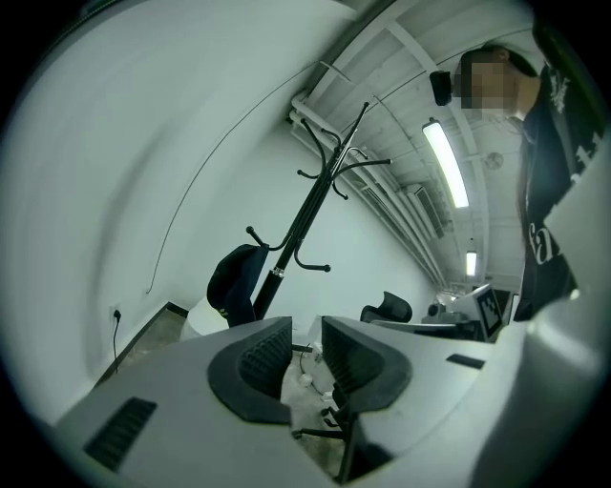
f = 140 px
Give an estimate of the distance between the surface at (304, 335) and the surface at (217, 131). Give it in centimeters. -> Somewhere around 231.8 centimeters.
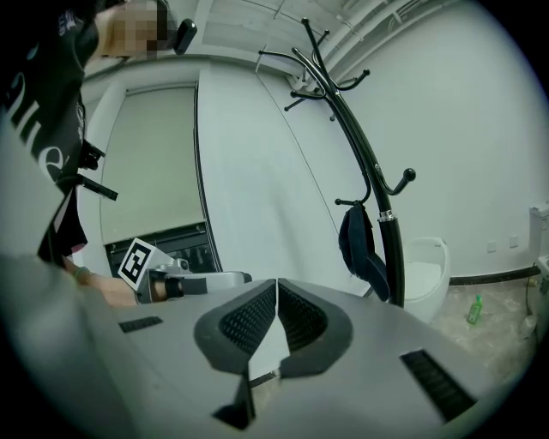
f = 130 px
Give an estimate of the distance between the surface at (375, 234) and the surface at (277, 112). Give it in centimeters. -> Somewhere around 167.8 centimeters.
